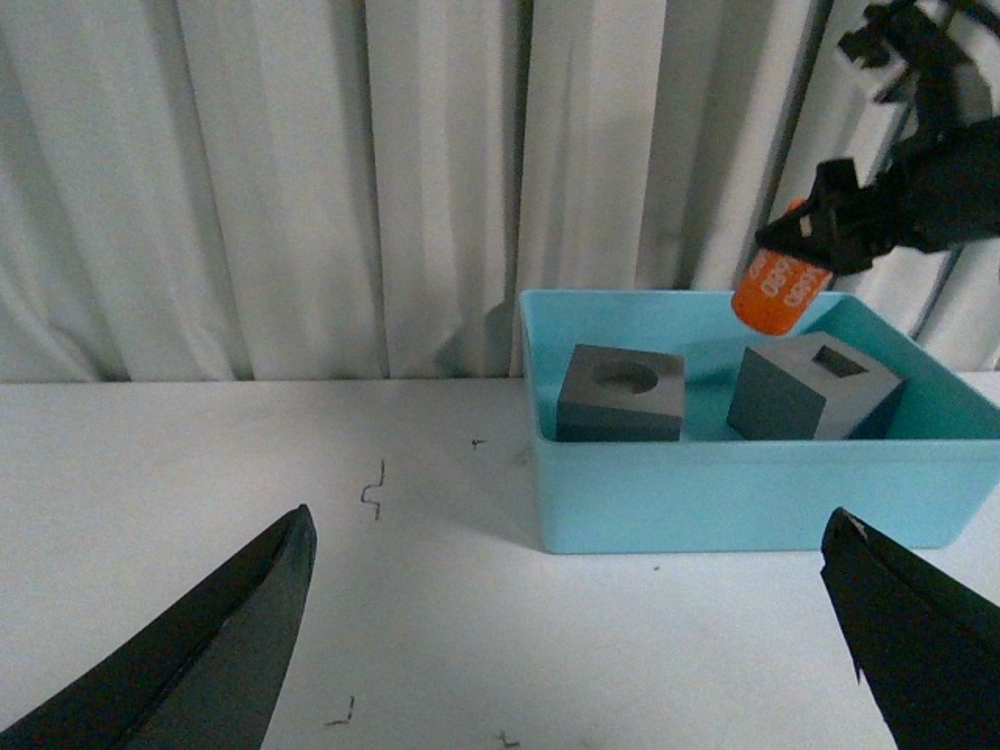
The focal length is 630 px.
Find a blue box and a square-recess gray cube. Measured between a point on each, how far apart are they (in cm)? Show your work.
Blue box: pixel (602, 507), depth ≈ 40.7 cm
Square-recess gray cube: pixel (622, 394), depth ≈ 44.2 cm
Difference in the image plane ≈ 7.6 cm
Depth difference = 44.2 − 40.7 = 3.5 cm
Straight-line distance = √(difference in the image plane² + depth difference²) = √(7.6² + 3.5²) = 8.4 cm
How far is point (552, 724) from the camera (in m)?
0.34
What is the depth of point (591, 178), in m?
0.52
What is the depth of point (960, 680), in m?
0.07
